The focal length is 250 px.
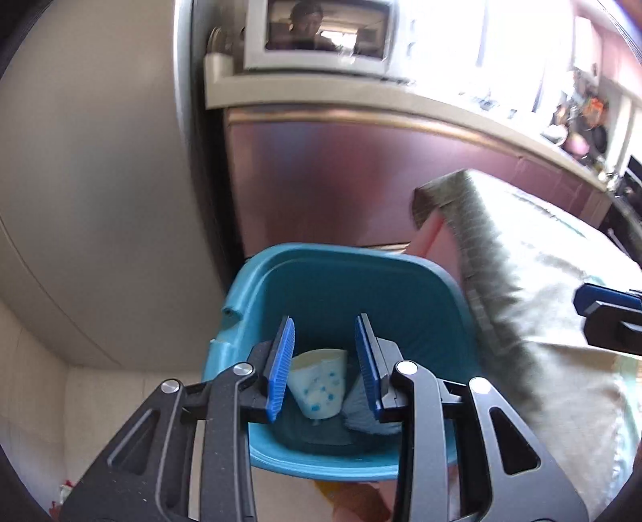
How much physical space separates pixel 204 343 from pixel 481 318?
625 mm

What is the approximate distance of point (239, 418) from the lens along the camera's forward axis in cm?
5.5

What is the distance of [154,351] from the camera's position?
548 millimetres

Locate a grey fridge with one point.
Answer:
[92,180]

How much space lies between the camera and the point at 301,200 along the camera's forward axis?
469 mm

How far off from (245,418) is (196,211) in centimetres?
33.0

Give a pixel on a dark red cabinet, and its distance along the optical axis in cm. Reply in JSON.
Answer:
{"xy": [341, 180], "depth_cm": 45.6}

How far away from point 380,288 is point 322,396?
0.133 metres

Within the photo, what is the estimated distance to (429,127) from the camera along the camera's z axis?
40.3 cm

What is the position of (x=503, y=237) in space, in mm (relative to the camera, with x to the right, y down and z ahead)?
(180, -22, 199)

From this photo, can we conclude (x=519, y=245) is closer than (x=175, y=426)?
No

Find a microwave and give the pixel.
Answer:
(321, 36)

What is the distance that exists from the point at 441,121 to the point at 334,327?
0.438 metres

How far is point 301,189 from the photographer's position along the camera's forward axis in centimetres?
45.1

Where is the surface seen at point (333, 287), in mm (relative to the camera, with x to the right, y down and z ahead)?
(9, 27, 243)

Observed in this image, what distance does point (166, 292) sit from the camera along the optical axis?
0.412 meters

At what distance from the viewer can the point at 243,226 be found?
0.481 meters

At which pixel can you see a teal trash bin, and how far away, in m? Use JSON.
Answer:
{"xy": [353, 281], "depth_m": 0.236}

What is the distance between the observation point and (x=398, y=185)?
19.48 inches

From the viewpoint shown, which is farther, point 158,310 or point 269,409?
point 158,310
